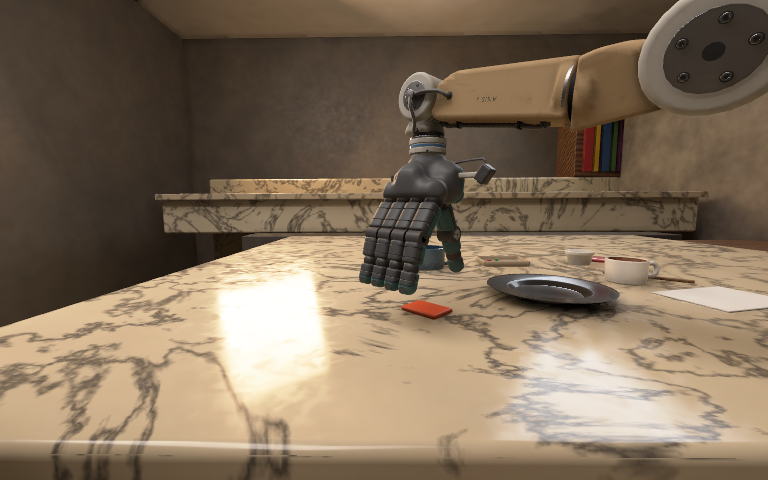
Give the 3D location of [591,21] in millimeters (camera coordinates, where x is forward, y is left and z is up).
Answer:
(3474, -2238, 2357)

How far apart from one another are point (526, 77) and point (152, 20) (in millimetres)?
4384

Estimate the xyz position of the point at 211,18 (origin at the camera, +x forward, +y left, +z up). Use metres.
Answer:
(3.385, 1.813, 2.328)

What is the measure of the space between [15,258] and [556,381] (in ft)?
10.173

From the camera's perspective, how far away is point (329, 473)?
0.247 metres

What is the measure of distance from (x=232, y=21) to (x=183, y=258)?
8.789 ft

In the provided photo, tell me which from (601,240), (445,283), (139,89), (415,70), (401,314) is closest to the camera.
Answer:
(401,314)

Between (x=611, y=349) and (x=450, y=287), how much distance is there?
347 millimetres

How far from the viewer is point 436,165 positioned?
49.0 centimetres

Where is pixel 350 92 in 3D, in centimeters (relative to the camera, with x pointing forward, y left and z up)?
(381.9, 39.7, 174.9)

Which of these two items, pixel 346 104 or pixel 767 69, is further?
pixel 346 104

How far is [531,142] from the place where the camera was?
3.849m

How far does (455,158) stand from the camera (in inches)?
152.83

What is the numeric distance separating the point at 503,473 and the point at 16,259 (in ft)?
10.121

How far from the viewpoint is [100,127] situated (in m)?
2.700

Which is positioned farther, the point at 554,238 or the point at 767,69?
the point at 554,238

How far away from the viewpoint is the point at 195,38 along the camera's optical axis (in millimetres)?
3786

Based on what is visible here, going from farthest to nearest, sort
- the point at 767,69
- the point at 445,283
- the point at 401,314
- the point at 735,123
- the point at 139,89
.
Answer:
the point at 139,89 → the point at 735,123 → the point at 445,283 → the point at 401,314 → the point at 767,69

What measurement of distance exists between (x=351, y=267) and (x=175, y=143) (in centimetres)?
370.0

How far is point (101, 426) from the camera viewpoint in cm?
27.3

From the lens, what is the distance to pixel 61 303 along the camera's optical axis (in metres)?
2.374

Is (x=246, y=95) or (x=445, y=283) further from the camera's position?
(x=246, y=95)

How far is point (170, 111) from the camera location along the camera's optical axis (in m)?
3.568
